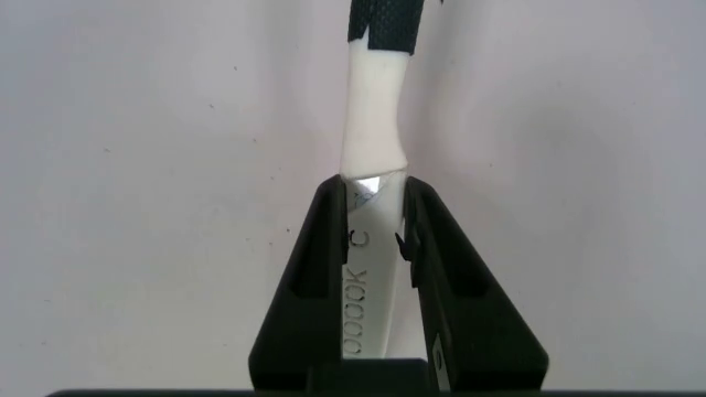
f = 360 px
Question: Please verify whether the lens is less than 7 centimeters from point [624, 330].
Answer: No

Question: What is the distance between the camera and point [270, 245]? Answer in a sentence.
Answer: Point [270, 245] sits about 15.7 centimeters away.

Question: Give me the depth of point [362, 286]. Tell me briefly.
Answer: Close to 12.6 centimeters.

